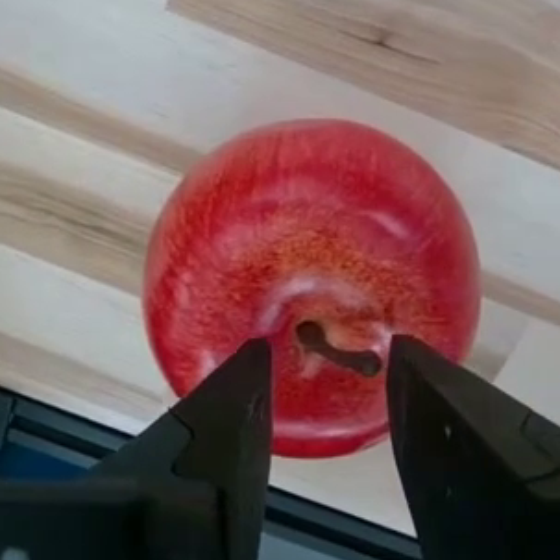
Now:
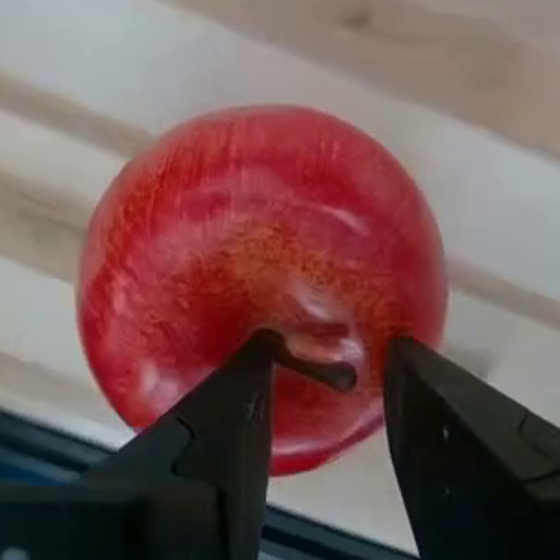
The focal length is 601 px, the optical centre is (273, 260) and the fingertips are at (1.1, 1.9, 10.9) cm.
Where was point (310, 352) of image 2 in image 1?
[348, 342]
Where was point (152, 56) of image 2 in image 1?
[190, 75]
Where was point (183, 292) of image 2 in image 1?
[236, 287]
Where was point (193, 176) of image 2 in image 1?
[246, 184]
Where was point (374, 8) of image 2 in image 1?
[395, 30]
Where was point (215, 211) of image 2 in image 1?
[265, 215]
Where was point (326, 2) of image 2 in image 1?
[351, 25]
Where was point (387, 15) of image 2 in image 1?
[407, 37]
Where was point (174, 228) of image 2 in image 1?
[229, 230]
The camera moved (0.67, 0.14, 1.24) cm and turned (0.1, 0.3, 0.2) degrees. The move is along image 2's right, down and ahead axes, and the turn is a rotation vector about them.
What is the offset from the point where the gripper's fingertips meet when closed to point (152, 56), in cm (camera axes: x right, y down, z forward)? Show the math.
Match in image 1: (190, 75)
Lens distortion: small
Without the rotation = (190, 75) rotated by (-0.1, -0.3, -0.2) degrees = (186, 76)
Shift in x = 186 − 152 = 34 px
Pixels from centre = 186 − 273 = -87 px
Depth = (focal length × move right − pixels from centre × move ahead) ÷ shift = (601 × 0.67 − (-87) × 1.24) ÷ 34 = (402.67 − (-107.88)) ÷ 34 = 510.55 ÷ 34 = 15.0 cm
Right of the camera = (x − centre x) × depth ÷ focal length = (152 − 273) × 15.0 ÷ 601 = -3.0 cm
Down from the camera = (y − centre y) × depth ÷ focal length = (56 − 260) × 15.0 ÷ 601 = -5.1 cm
Offset = (right, down, depth) − fingertips = (-3.0, -5.1, 15.0) − (1.1, 1.9, 10.9) = (-4.1, -7.0, 4.1) cm
Would the fingertips close on that exact spot? no
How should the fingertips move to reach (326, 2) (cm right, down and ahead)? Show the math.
Match in image 1: (351, 25)
Lens distortion: small
Without the rotation = (351, 25) rotated by (-0.1, -0.3, -0.2) degrees = (347, 26)
Shift in y = 26 − 2 = 24 px
Pixels from centre = 26 − 260 = -234 px
Depth = (focal length × move down − pixels from centre × move ahead) ÷ shift = (601 × 0.14 − (-234) × 1.24) ÷ 24 = (84.14 − (-290.16)) ÷ 24 = 374.3 ÷ 24 = 15.6 cm
Right of the camera = (x − centre x) × depth ÷ focal length = (326 − 273) × 15.6 ÷ 601 = 1.4 cm
Down from the camera = (y − centre y) × depth ÷ focal length = (2 − 260) × 15.6 ÷ 601 = -6.7 cm
Offset = (right, down, depth) − fingertips = (1.4, -6.7, 15.6) − (1.1, 1.9, 10.9) = (0.3, -8.6, 4.7) cm
Would the fingertips close on that exact spot? no
